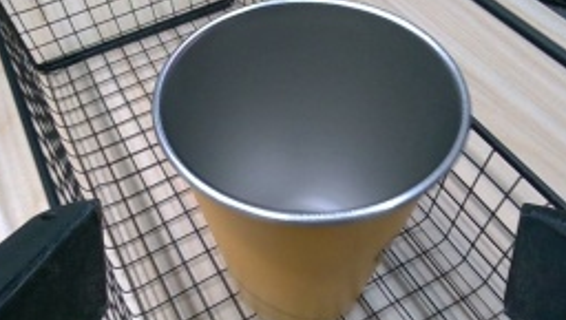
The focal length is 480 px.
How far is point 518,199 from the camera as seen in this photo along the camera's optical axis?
249mm

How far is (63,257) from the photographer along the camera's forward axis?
0.240ft

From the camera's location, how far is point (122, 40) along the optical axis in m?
0.320

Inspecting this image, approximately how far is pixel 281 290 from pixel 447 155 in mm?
70

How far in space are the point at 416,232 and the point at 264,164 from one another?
85 mm

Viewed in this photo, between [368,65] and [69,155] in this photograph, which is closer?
[368,65]

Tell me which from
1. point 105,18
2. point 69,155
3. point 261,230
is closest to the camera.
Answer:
point 261,230

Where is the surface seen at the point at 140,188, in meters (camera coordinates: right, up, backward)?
(-0.076, -0.015, -0.252)

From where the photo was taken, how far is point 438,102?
0.146 metres

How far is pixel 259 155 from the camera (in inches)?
8.17

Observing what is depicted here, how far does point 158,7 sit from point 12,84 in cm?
18.3

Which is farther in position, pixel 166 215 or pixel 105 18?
pixel 105 18

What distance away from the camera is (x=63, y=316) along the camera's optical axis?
0.073m

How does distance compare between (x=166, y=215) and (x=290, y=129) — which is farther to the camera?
(x=166, y=215)

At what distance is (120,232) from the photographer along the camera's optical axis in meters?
0.236

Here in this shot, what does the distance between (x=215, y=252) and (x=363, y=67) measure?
114 mm

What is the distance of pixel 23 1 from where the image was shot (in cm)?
35.6

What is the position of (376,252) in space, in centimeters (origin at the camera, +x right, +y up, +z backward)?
(2.7, -2.7, -14.1)

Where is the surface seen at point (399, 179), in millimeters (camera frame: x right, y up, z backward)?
(42, -7, -178)

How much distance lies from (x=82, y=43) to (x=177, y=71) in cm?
21.8

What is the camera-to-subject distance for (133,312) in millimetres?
211

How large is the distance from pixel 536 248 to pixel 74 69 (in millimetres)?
296

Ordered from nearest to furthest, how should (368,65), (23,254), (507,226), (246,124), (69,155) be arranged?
(23,254), (368,65), (246,124), (507,226), (69,155)
